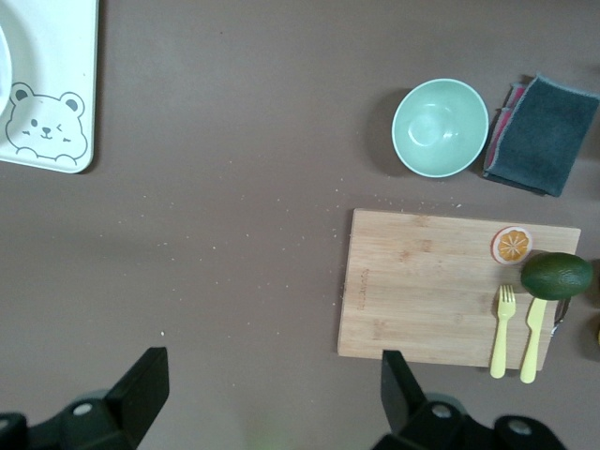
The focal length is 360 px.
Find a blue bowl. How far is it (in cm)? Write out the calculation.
Position in the image: (441, 126)
Endpoints: (440, 79), (440, 176)
Span in the image = 176 − 79 = 97 px
Actual span ≈ 11.9 cm
Distance = focal length × actual span ÷ span in the image = 360 × 11.9 ÷ 97 = 44.2 cm
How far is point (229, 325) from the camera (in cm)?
58.2
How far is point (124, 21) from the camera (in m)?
0.476
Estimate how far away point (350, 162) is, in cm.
51.3
